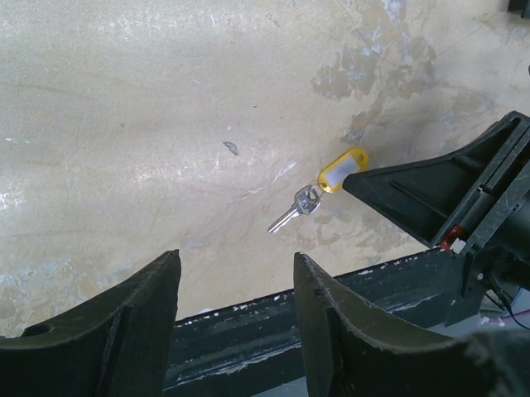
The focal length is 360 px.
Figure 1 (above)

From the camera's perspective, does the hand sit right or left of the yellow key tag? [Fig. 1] left
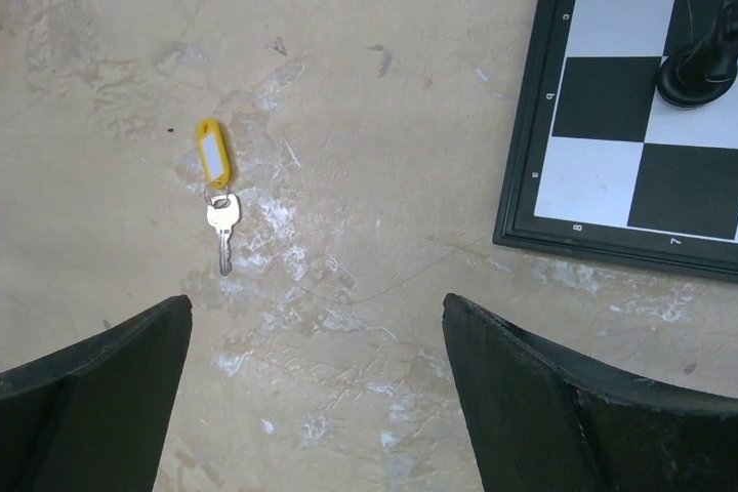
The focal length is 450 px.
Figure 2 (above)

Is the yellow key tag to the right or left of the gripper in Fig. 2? left
